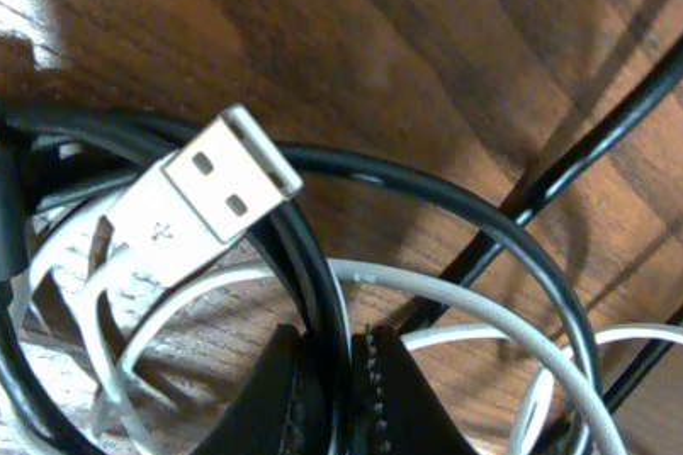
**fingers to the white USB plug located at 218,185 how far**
about 4.4cm

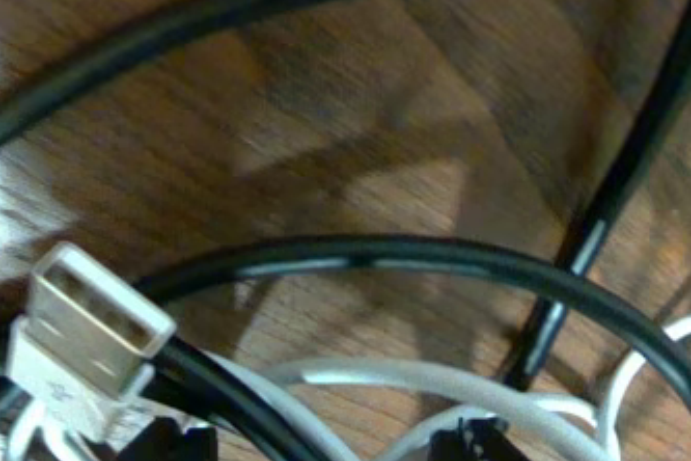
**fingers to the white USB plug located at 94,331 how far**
about 3.8cm

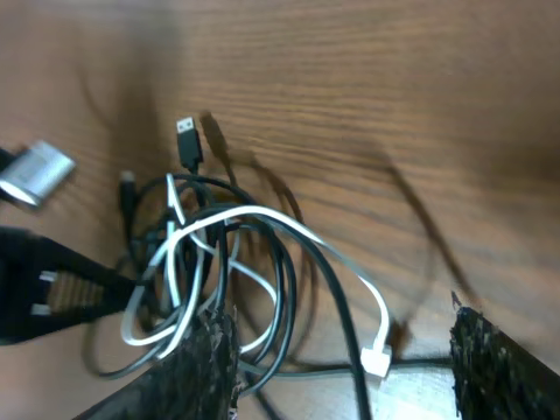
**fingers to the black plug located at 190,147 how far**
about 21.9cm

